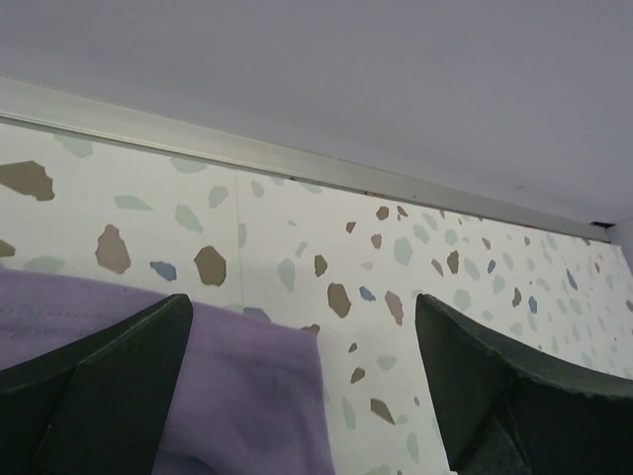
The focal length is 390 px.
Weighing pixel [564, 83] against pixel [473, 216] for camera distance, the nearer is pixel [564, 83].
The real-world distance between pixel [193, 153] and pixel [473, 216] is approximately 9.6 inches.
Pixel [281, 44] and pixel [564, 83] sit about 6.9 inches from each other.
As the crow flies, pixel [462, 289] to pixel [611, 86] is 6.3 inches.
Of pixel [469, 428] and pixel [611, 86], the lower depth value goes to pixel [469, 428].
